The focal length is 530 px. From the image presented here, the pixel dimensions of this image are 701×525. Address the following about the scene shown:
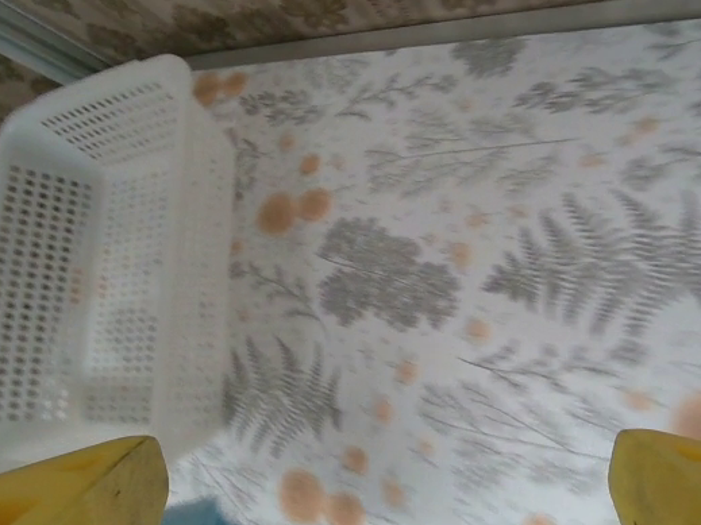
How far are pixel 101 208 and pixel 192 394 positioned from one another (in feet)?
0.96

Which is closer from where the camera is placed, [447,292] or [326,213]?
[447,292]

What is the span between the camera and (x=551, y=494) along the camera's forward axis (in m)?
0.33

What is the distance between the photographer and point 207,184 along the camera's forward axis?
46.5 cm

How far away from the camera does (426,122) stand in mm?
425

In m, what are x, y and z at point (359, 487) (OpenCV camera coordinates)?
(0.007, 0.168, 0.394)

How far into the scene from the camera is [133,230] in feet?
1.89

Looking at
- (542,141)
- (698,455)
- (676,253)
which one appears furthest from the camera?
(542,141)

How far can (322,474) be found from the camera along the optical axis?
0.41 m

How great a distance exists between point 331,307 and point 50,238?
333mm

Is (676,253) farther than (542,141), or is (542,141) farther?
(542,141)

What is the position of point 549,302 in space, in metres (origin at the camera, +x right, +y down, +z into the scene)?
(0.135, 0.028, 0.351)

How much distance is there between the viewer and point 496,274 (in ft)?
1.22

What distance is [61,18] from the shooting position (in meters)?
0.59

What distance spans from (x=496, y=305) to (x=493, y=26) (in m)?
0.23

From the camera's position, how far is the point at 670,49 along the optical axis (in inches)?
13.44

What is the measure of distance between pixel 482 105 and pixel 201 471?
0.39 meters
